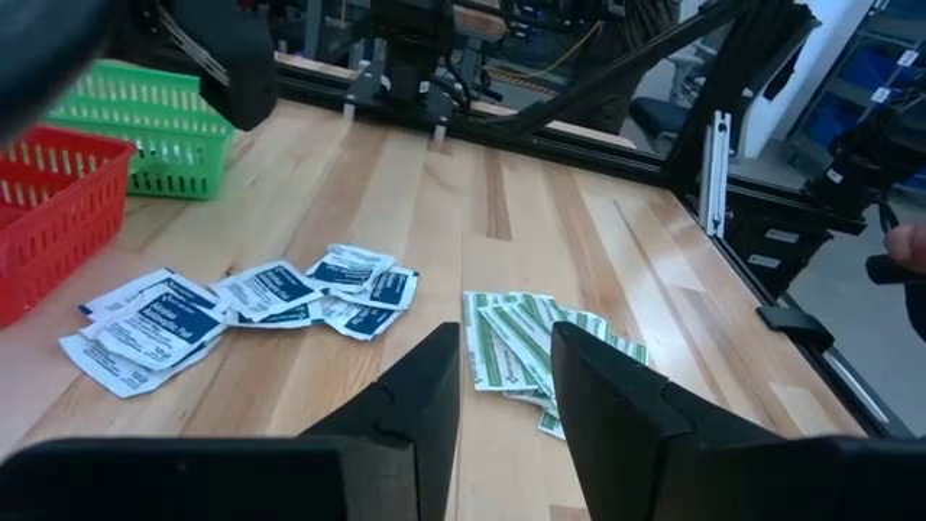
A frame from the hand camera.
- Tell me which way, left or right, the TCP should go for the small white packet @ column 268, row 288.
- Left
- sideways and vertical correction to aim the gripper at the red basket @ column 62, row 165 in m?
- Left: 0.249 m, then up: 0.017 m
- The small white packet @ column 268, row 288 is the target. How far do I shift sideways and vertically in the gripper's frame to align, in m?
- Left: 0.128 m, then down: 0.052 m
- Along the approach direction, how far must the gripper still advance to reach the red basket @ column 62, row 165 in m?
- About 0.180 m
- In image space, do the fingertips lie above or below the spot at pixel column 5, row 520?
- Above
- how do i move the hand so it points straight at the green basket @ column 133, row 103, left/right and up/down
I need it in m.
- Left: 0.277 m, then up: 0.050 m
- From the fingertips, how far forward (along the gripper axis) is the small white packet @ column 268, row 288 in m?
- About 0.159 m
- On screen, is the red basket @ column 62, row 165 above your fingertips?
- Yes
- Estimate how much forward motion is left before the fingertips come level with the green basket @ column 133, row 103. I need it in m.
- About 0.295 m
